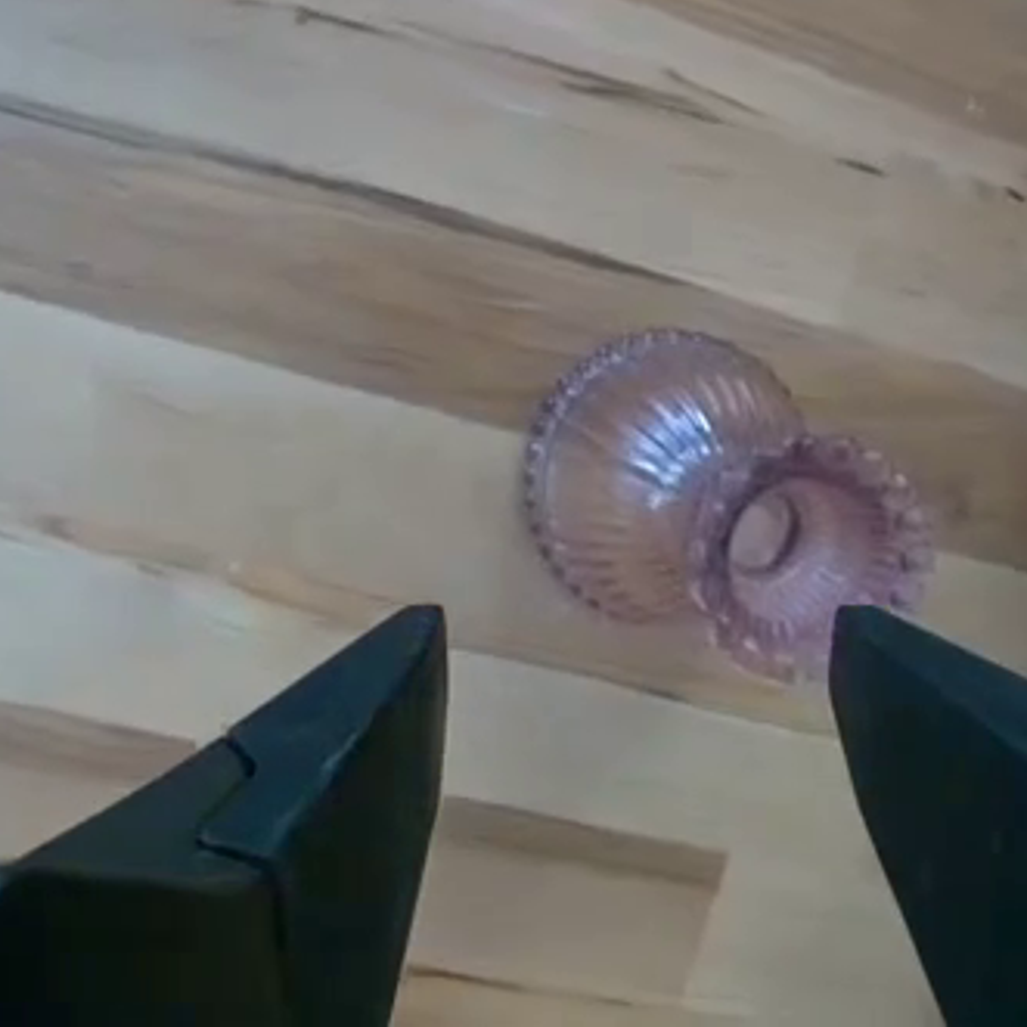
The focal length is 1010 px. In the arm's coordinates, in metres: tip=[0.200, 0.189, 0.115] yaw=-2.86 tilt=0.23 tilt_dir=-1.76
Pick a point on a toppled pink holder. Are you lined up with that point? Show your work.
Toppled pink holder: pixel (724, 510)
Where the gripper would land: (550, 464)
Gap right in the image ≈ 0.022 m
Gap up in the image ≈ 0.003 m
Image right, in the arm's axes = (cos(yaw), sin(yaw)) = (cos(-2.86), sin(-2.86)) = (-0.961, -0.278)
Image up, in the arm's axes = (-sin(yaw), cos(yaw)) = (0.278, -0.961)
Move = gap right · image right + gap up · image up = 0.022 · (-0.961, -0.278) + 0.003 · (0.278, -0.961) = (-0.020, -0.009) m
Goal = tip + move = (0.200, 0.189) + (-0.020, -0.009) = (0.180, 0.180) m
Length of the move = √((-0.020)² + (-0.009)²) = 0.022 m
Lined up (within 0.02 m)? 0.022 ≥ 0.02, so no
